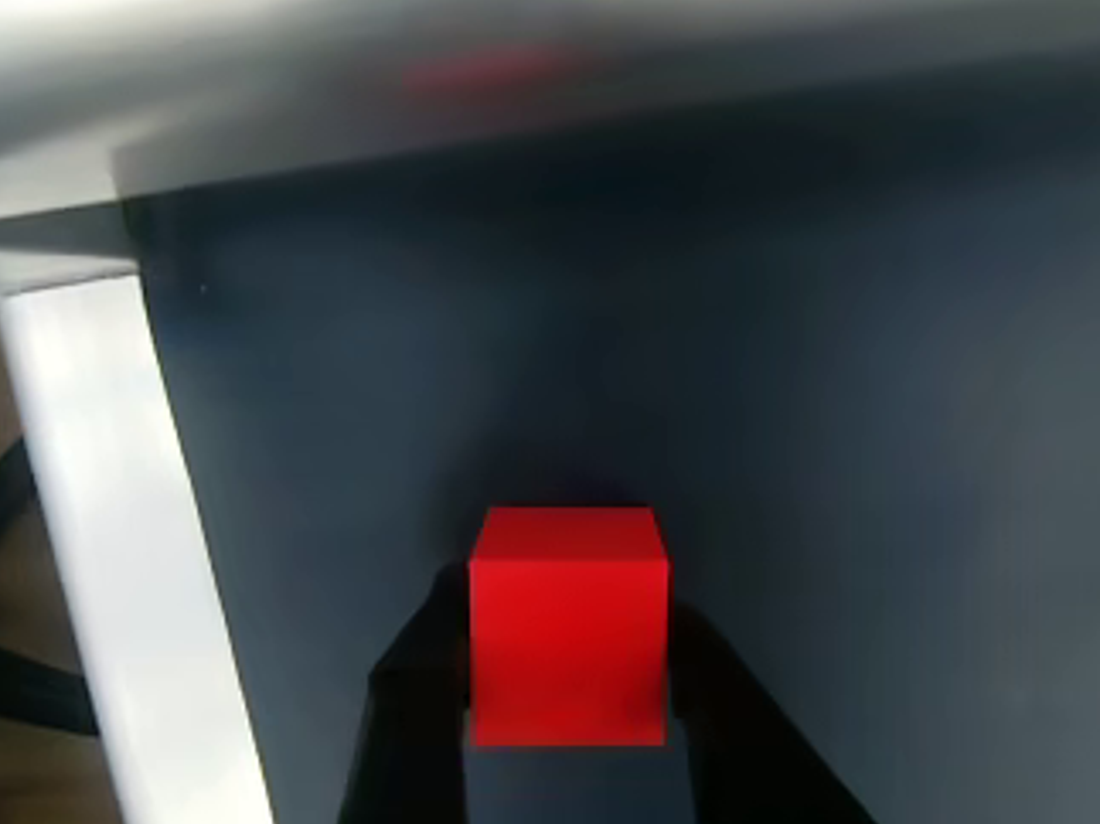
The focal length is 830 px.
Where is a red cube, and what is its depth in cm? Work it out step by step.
Location: (570, 621)
Opposite edges: (471, 628), (665, 628)
Size in the image = 665 − 471 = 194 px
Real size ≈ 3.1 cm
Depth = focal length × real size / size in the image = 830 × 3.1 / 194 = 13.3 cm
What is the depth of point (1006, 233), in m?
0.17
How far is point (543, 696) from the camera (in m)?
0.14
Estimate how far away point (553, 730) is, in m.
0.14
